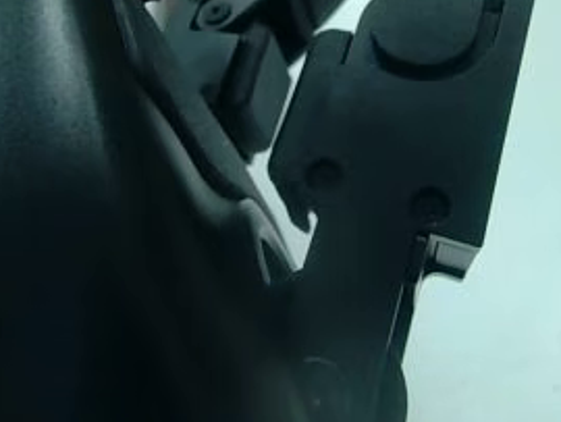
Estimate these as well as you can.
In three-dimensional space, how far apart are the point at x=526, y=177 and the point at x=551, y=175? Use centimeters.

1.3 centimeters

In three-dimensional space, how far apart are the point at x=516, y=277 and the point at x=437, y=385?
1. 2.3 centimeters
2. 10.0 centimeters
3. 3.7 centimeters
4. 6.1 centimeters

4

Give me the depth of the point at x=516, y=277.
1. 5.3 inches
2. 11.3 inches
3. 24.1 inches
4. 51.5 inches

2

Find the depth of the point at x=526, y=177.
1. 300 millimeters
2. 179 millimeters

1

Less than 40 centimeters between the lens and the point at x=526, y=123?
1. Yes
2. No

1

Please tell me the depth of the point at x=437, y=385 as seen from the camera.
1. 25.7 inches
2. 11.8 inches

2

